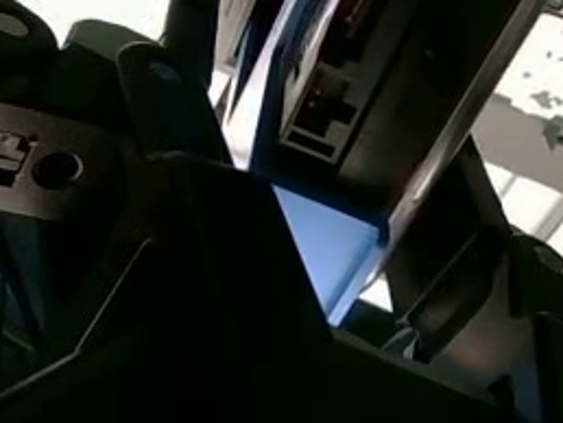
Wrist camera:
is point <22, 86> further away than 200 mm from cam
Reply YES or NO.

NO

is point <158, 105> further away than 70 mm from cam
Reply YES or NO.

YES

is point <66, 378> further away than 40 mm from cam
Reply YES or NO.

YES

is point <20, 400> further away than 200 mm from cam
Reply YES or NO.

NO

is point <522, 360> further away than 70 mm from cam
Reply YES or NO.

YES

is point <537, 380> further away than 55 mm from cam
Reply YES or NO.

YES

